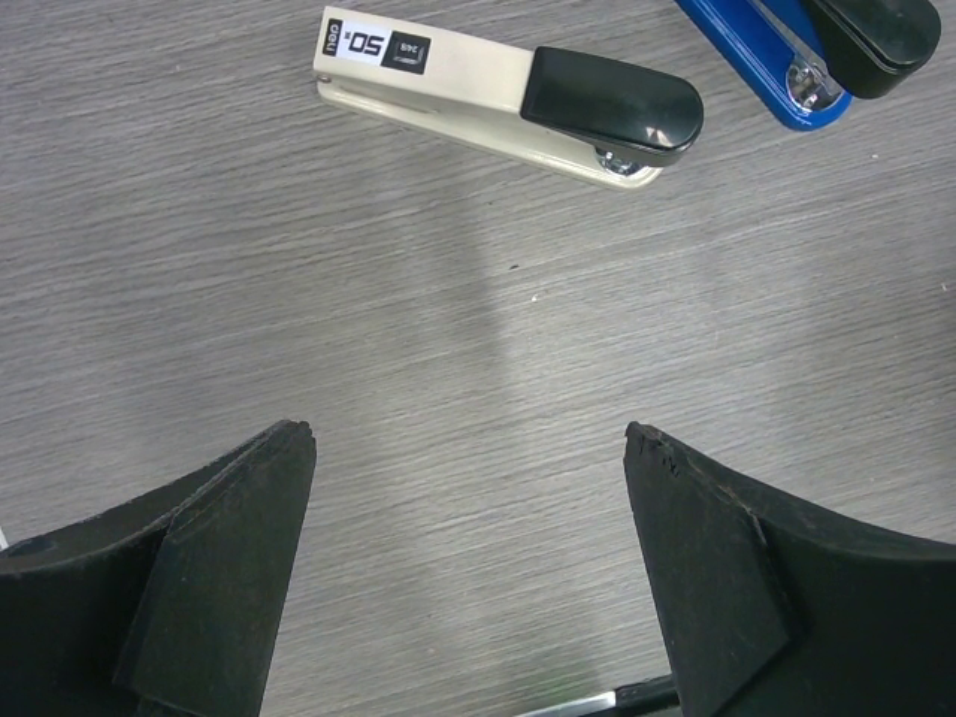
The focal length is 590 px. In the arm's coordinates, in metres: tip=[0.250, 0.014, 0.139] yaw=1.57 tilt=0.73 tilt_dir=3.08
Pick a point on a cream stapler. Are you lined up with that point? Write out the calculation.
Cream stapler: at (592, 118)
Where the gripper would land, going straight down: (453, 359)
Gap right in the image ≈ 0.048 m
Gap up in the image ≈ 0.093 m
Image right, in the arm's axes = (cos(yaw), sin(yaw)) = (cos(1.57), sin(1.57)) = (0.001, 1.000)
Image up, in the arm's axes = (-sin(yaw), cos(yaw)) = (-1.000, 0.001)
Move = gap right × image right + gap up × image up = 0.048 × (0.001, 1.000) + 0.093 × (-1.000, 0.001) = (-0.093, 0.048) m
Target = tip + move = (0.250, 0.014) + (-0.093, 0.048) = (0.157, 0.062) m
Distance to move = √((-0.093)² + 0.048²) = 0.105 m
Lined up (within 0.02 m)? 0.105 ≥ 0.02, so no
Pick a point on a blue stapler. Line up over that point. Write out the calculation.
Blue stapler: at (811, 56)
Where the gripper would land, going straight down: (453, 359)
Gap right in the image ≈ 0.138 m
Gap up in the image ≈ 0.123 m
Image right, in the arm's axes = (cos(yaw), sin(yaw)) = (cos(1.57), sin(1.57)) = (0.001, 1.000)
Image up, in the arm's axes = (-sin(yaw), cos(yaw)) = (-1.000, 0.001)
Move = gap right × image right + gap up × image up = 0.138 × (0.001, 1.000) + 0.123 × (-1.000, 0.001) = (-0.123, 0.138) m
Target = tip + move = (0.250, 0.014) + (-0.123, 0.138) = (0.127, 0.152) m
Distance to move = √((-0.123)² + 0.138²) = 0.185 m
Already lined up (within 0.02 m)? 0.185 ≥ 0.02, so no
